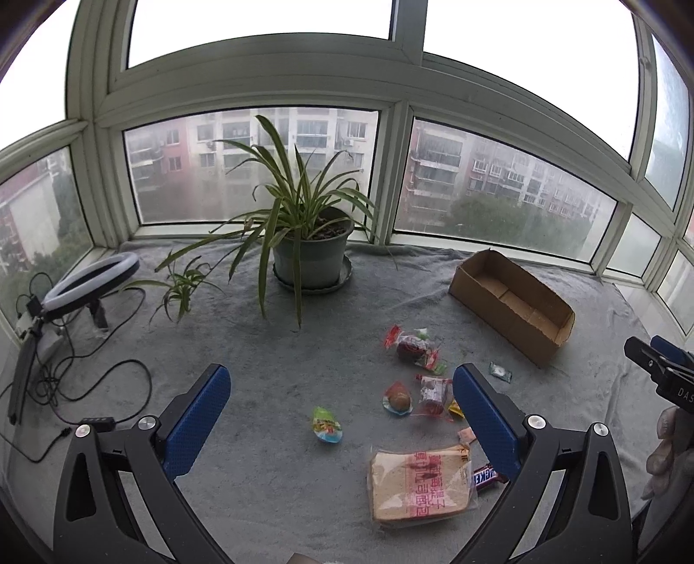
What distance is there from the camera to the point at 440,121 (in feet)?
1.43

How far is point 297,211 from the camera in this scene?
39.1 centimetres

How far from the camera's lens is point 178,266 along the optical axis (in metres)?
0.49

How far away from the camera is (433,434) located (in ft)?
0.93

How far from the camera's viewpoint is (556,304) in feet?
1.42

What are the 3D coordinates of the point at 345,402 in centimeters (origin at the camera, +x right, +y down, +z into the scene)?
(0.4, 14.4, 31.5)

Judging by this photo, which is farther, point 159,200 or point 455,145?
point 159,200

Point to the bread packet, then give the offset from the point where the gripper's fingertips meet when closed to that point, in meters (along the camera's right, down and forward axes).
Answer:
[421, 484], offset (0.080, 0.160, 0.074)

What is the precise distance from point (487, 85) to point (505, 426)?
610 mm

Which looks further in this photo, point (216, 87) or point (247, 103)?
point (247, 103)

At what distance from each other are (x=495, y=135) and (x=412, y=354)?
48.3 centimetres

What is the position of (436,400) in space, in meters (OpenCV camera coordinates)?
(0.115, 0.136, 0.290)

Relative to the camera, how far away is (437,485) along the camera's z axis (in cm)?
20.0

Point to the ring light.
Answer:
(93, 282)

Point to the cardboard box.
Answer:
[512,300]

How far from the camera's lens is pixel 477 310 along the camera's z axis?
0.45 metres

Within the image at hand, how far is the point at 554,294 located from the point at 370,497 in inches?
20.61

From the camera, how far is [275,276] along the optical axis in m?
0.49

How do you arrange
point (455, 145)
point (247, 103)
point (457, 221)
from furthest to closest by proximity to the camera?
point (457, 221) > point (455, 145) > point (247, 103)

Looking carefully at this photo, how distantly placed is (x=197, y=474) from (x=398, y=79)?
0.65 m

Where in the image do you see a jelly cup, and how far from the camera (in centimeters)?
[328,425], 27.1 centimeters
